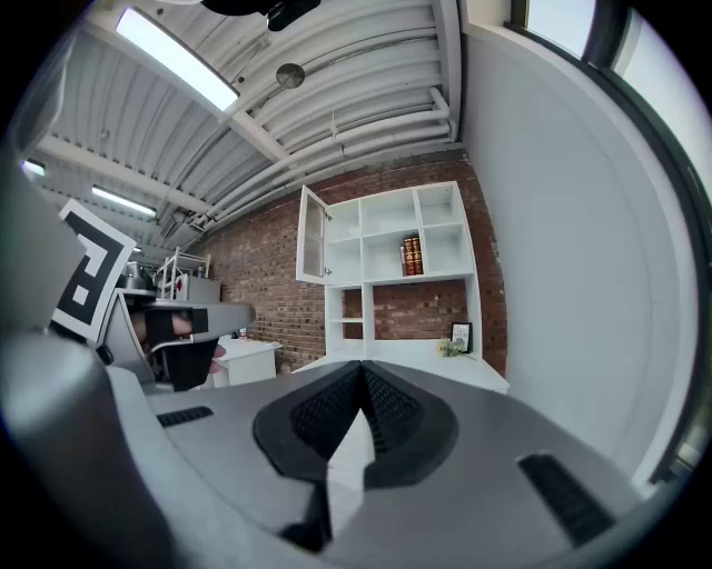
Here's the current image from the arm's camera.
[request] Measure the straight-line distance from the surface at (374, 138) to the surface at (399, 145). [centimeters] Tell me briefly.
[reply] About 24.8 centimeters, straight-line.
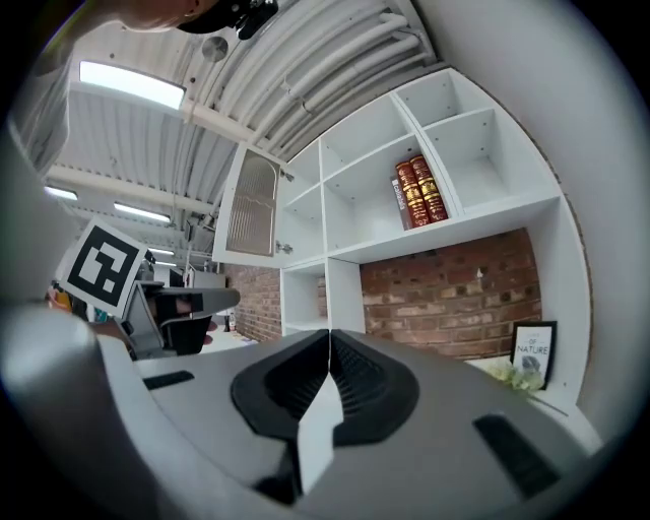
[request] Measure the straight-line distance from the surface at (379, 220) to the surface at (198, 212). [centimeters] Tell me briefly.
[reply] About 350.2 centimeters, straight-line.
